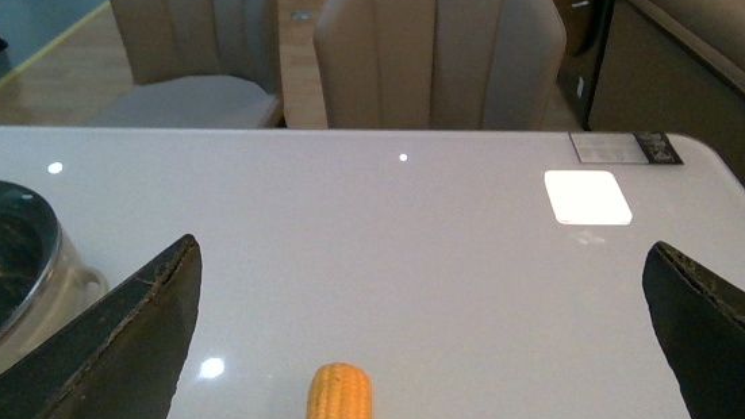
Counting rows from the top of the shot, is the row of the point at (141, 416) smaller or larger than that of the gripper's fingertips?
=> The row number is larger for the point at (141, 416).
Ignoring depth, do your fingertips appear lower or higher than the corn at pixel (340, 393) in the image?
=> In the image, the fingertips appear higher than the corn at pixel (340, 393).
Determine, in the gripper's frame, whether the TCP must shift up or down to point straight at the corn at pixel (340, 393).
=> It's down in the gripper's frame.
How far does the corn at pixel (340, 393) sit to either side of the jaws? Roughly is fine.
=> 4 cm left, approximately.
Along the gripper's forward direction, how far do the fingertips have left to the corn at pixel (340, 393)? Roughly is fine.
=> Close to 16 cm.
